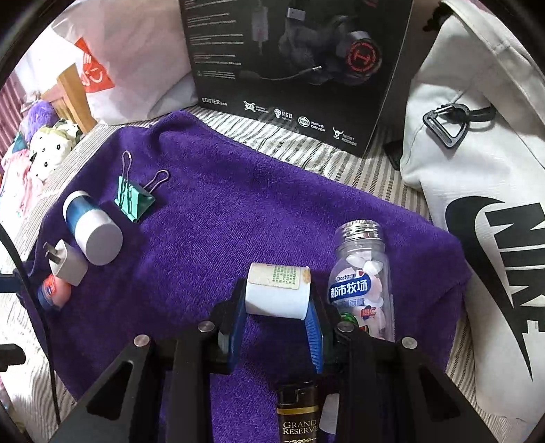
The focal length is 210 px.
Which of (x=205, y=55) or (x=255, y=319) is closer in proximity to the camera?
(x=255, y=319)

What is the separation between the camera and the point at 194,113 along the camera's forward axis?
23.6 centimetres

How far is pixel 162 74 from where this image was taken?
183 millimetres

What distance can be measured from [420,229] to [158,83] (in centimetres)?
29.6

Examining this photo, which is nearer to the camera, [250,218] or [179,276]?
[179,276]

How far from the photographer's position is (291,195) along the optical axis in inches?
5.39

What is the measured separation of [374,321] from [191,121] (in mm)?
194

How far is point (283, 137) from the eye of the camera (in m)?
0.204

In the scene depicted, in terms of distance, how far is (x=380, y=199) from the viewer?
11.9 cm

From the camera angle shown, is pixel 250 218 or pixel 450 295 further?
pixel 250 218

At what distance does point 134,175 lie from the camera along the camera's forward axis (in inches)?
6.82

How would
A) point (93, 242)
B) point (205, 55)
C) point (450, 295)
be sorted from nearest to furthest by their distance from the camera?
point (450, 295)
point (93, 242)
point (205, 55)

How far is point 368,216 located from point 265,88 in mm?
153

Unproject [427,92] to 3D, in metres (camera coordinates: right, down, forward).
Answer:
(0.120, -0.103, 0.112)

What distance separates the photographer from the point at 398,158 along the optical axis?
0.186 metres

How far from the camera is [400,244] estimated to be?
0.114 metres

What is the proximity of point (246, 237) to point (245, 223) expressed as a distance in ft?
0.033

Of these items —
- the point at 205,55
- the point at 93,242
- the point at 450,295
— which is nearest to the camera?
the point at 450,295

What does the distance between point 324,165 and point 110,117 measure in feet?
1.000

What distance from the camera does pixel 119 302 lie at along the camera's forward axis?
11.7cm

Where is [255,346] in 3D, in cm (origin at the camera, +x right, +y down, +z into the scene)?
(-1.0, 7.1, 10.7)

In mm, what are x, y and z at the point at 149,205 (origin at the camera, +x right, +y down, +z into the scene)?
(-100, -14, 154)
